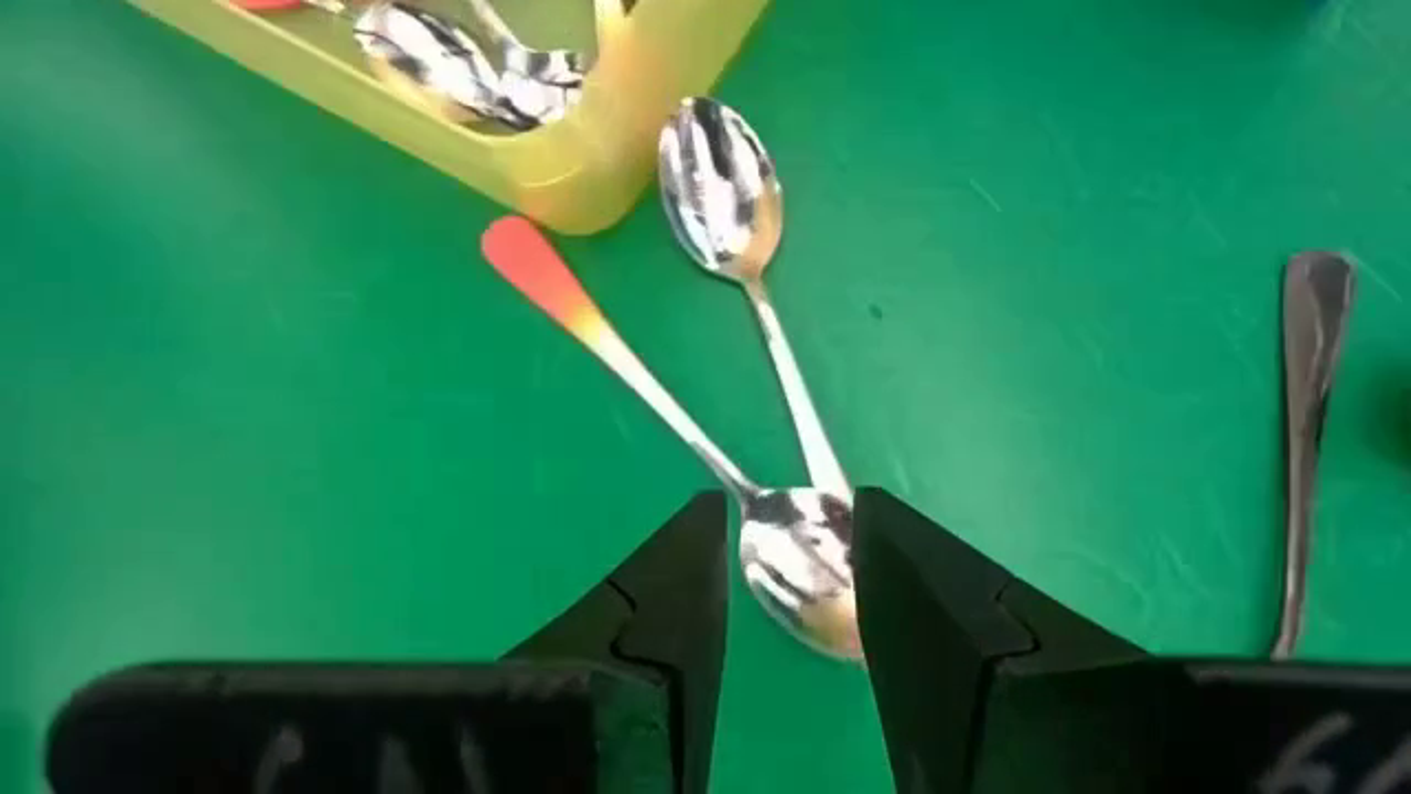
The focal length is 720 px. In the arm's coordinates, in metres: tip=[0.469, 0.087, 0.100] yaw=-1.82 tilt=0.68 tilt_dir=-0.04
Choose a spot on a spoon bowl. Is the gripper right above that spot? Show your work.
Spoon bowl: at (799, 561)
Going straight down, the gripper lands at: (802, 562)
Gap right in the picture ≈ -0.001 m
Gap up in the picture ≈ 0.001 m
Picture right, in the arm's axes = (cos(yaw), sin(yaw)) = (cos(-1.82), sin(-1.82)) = (-0.247, -0.969)
Picture up, in the arm's axes = (-sin(yaw), cos(yaw)) = (0.969, -0.247)
Move = gap right · picture right + gap up · picture up = -0.001 · (-0.247, -0.969) + 0.001 · (0.969, -0.247) = (0.001, 0.001) m
New position = tip + move = (0.469, 0.087) + (0.001, 0.001) = (0.470, 0.088) m
Length of the move = √(0.001² + 0.001²) = 0.001 m
Lined up (within 0.02 m)? 0.001 < 0.02, so yes
